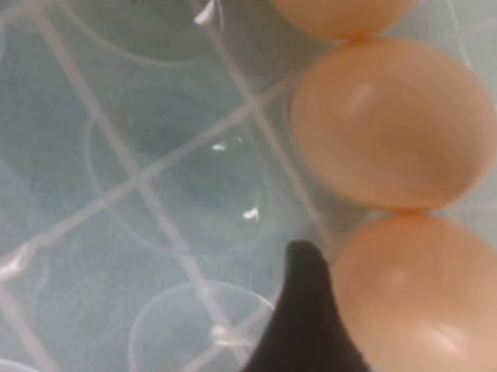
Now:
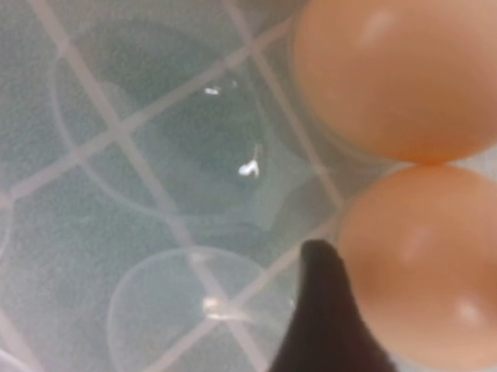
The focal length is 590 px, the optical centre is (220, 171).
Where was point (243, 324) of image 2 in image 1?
[245, 349]
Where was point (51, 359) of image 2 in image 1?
out of view
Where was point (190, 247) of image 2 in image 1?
[200, 281]
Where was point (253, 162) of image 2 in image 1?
[254, 209]
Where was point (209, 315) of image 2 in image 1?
[216, 342]
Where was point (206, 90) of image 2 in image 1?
[214, 146]
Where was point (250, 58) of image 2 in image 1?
[251, 115]
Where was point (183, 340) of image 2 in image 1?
[193, 364]
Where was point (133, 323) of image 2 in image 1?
[149, 349]
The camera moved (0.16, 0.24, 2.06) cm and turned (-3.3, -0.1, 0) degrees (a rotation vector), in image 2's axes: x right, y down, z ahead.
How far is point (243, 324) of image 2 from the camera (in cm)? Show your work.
Same point in image 1: (245, 349)
Lens distortion: small
With the camera's turn undone = (245, 349) rotated by (3.3, 0.1, 0) degrees = (246, 313)
Parallax in y = 313 − 324 = -11 px
Pixels from centre = 313 − 171 = 142 px
Depth = (focal length × move down − pixels from centre × move ahead) ÷ parallax = (590 × 0.24 − 142 × 2.06) ÷ (-11) = (141.6 − 292.52) ÷ (-11) = -150.92 ÷ (-11) = 13.7 cm
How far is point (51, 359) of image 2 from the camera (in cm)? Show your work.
Same point in image 1: out of view, so can't triangulate
Depth ≈ 12.2 cm
